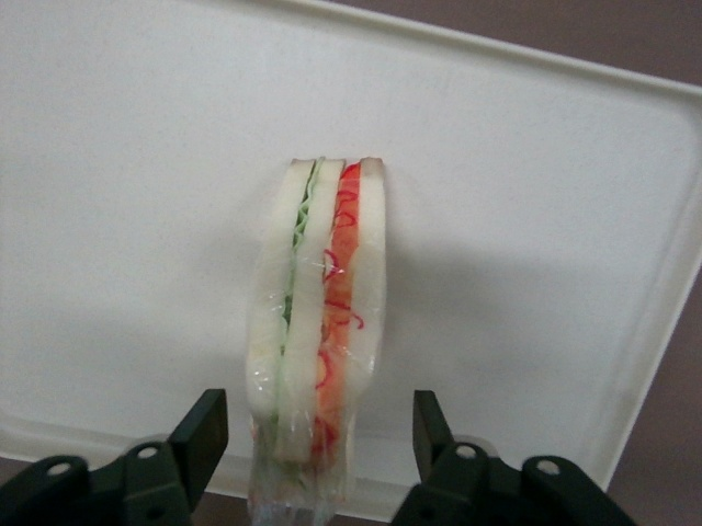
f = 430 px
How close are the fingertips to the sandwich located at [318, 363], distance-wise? about 34 millimetres
